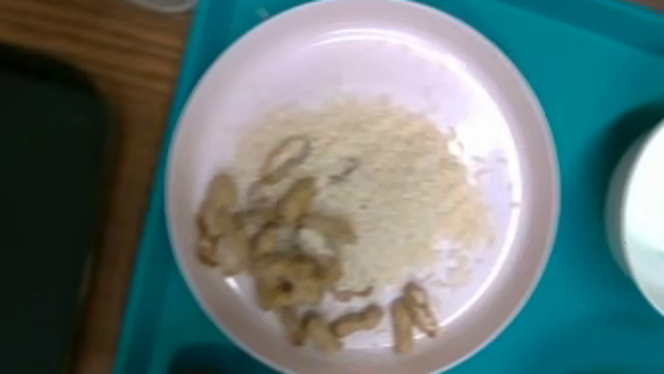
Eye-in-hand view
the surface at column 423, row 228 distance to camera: 315 mm
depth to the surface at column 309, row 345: 320 mm
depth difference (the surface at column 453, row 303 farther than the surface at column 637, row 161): 45 mm
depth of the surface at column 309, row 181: 308 mm
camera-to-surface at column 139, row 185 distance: 326 mm
